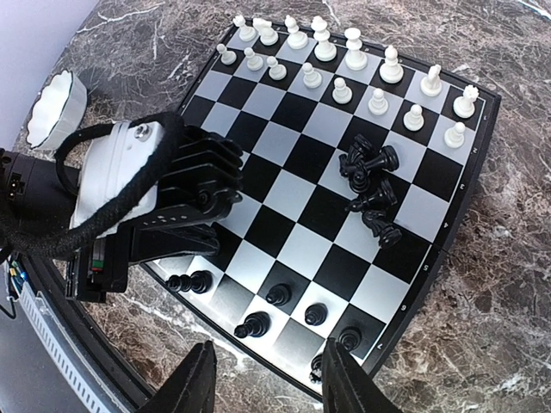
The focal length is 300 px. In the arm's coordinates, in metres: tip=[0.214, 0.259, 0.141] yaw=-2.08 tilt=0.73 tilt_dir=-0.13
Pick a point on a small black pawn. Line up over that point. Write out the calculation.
Small black pawn: pixel (278, 296)
Where the gripper would land: (319, 313)
Offset right in the image ≈ -0.029 m
Offset up in the image ≈ 0.013 m
Image right, in the arm's axes = (cos(yaw), sin(yaw)) = (cos(-2.08), sin(-2.08)) = (-0.487, -0.873)
Image up, in the arm's axes = (-sin(yaw), cos(yaw)) = (0.873, -0.487)
Move = offset right · image right + offset up · image up = -0.029 · (-0.487, -0.873) + 0.013 · (0.873, -0.487) = (0.025, 0.019) m
New position = tip + move = (0.214, 0.259) + (0.025, 0.019) = (0.239, 0.278) m
Distance to move = √(0.025² + 0.019²) = 0.031 m
Lined up before the move (within 0.02 m)? 0.031 ≥ 0.02, so no
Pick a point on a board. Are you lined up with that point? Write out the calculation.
Board: pixel (291, 234)
Where the gripper would land: (319, 313)
Offset right in the image ≈ -0.021 m
Offset up in the image ≈ 0.058 m
Image right, in the arm's axes = (cos(yaw), sin(yaw)) = (cos(-2.08), sin(-2.08)) = (-0.487, -0.873)
Image up, in the arm's axes = (-sin(yaw), cos(yaw)) = (0.873, -0.487)
Move = offset right · image right + offset up · image up = -0.021 · (-0.487, -0.873) + 0.058 · (0.873, -0.487) = (0.061, -0.010) m
New position = tip + move = (0.214, 0.259) + (0.061, -0.010) = (0.275, 0.249) m
Distance to move = √(0.061² + (-0.010)²) = 0.062 m
Lined up (within 0.02 m)? 0.062 ≥ 0.02, so no
